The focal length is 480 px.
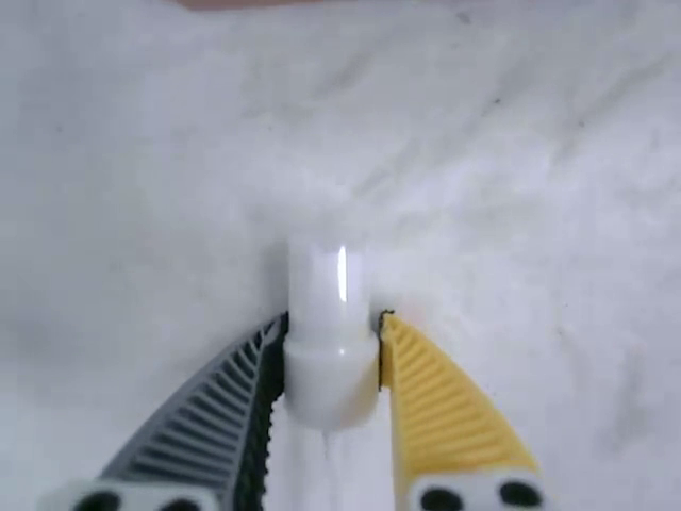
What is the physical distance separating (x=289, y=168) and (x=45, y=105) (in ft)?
0.195

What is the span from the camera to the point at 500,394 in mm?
137

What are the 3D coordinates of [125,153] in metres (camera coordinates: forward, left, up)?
(0.118, 0.053, 0.025)

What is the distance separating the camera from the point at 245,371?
0.103 meters

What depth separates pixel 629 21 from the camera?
11.9 cm

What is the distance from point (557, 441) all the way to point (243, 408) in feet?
0.326

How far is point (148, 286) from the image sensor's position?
0.126 m

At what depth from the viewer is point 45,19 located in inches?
4.34

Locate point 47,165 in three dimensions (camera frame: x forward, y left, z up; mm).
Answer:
(118, 72, 22)

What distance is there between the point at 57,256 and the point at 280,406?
0.232ft

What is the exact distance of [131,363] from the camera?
130 mm

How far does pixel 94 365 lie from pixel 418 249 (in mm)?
93

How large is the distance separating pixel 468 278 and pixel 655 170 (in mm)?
55

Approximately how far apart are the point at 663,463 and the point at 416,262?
10.1 cm

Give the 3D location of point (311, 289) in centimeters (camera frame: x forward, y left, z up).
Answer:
(11.5, 0.7, -0.8)

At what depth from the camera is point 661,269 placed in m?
0.131

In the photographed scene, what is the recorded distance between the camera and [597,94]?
0.120m

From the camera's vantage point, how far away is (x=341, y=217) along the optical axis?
0.123 m
